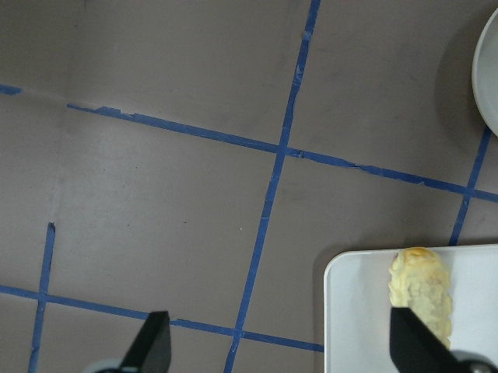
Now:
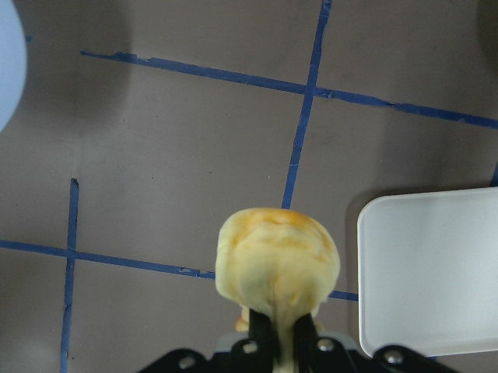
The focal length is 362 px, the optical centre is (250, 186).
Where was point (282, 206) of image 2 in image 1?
[253, 257]
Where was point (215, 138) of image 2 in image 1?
[191, 190]
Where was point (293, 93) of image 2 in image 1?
[266, 152]
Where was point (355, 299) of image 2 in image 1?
[321, 350]
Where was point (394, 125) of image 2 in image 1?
[360, 185]
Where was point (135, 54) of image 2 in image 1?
[119, 109]
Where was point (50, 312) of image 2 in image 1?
[17, 355]
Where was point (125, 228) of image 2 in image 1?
[98, 273]
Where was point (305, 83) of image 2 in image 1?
[277, 143]
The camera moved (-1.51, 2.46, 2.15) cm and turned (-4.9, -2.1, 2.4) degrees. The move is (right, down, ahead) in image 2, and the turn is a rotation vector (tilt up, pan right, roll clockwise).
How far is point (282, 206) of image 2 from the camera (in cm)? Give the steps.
In image 1: (253, 257)
Lens distortion: small
With the camera's turn undone = (253, 257) rotated by (4.9, 2.1, -2.4) degrees = (268, 225)
Shift in y = 225 − 206 = 19 px
Pixels from centre = 225 − 186 = 39 px
Depth = (focal length × move down − pixels from centre × move ahead) ÷ shift = (362 × 2.46 − 39 × 2.15) ÷ 19 = (890.52 − 83.85) ÷ 19 = 806.67 ÷ 19 = 42.5 cm
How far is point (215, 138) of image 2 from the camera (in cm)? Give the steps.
In image 1: (191, 190)
Lens distortion: small
With the camera's turn undone = (191, 190) rotated by (4.9, 2.1, -2.4) degrees = (204, 161)
Shift in y = 161 − 138 = 23 px
Pixels from centre = 161 − 186 = -25 px
Depth = (focal length × move down − pixels from centre × move ahead) ÷ shift = (362 × 2.46 − (-25) × 2.15) ÷ 23 = (890.52 − (-53.75)) ÷ 23 = 944.27 ÷ 23 = 41.1 cm
